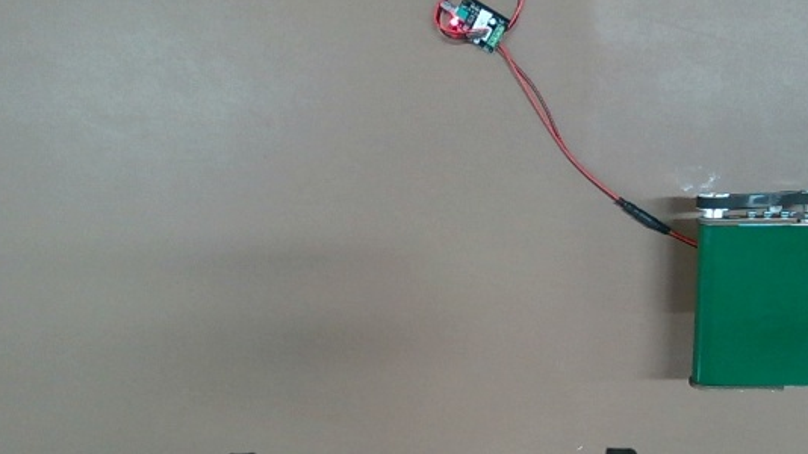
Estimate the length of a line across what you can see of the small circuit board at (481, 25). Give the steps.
True size ≈ 4.8 cm
Edge pixels: (457, 11), (502, 37)
Apparent size = √((502 - 457)² + (37 - 11)²) = 52 px
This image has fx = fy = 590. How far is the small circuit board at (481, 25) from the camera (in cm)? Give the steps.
Distance = focal length × true size / apparent size = 590 × 4.8 / 52 = 54.5 cm
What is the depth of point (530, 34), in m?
0.559
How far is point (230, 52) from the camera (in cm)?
57.9
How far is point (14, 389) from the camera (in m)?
0.657
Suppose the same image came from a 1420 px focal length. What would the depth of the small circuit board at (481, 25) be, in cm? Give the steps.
Distance = focal length × true size / apparent size = 1420 × 4.8 / 52 = 131.1 cm
